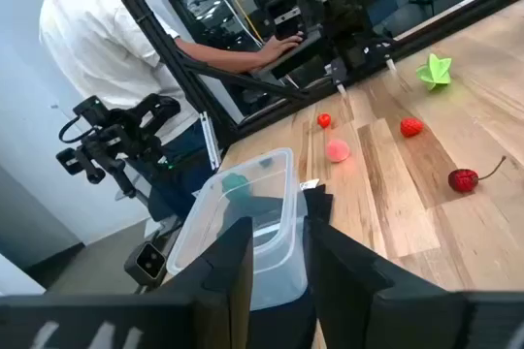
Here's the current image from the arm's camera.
### In gripper-forward terms, how far away is the red berry @ column 412, row 125 from the tips?
11.9 inches

### Is the red berry @ column 412, row 125 left or right of the robot hand?
right

